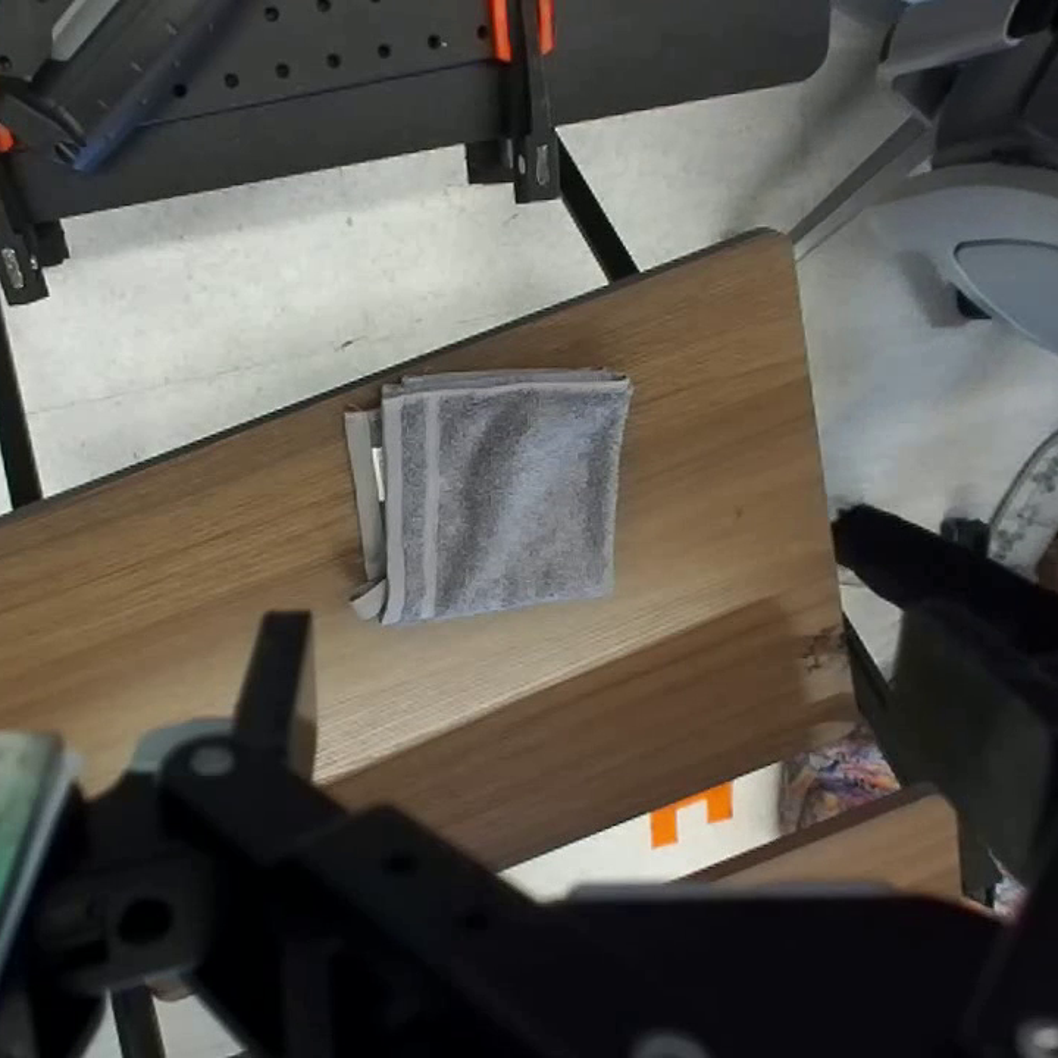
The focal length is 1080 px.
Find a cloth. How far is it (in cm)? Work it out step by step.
Position in the image: (490, 475)
Opposite edges: (357, 502), (616, 490)
Apparent span = sqrt((616 - 357)**2 + (502 - 490)**2) = 259 px
Actual span ~ 18.4 cm
Depth = focal length * actual span / apparent span = 1080 * 18.4 / 259 = 76.7 cm
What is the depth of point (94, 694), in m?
0.771
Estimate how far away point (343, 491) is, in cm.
74.0
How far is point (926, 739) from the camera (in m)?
0.153
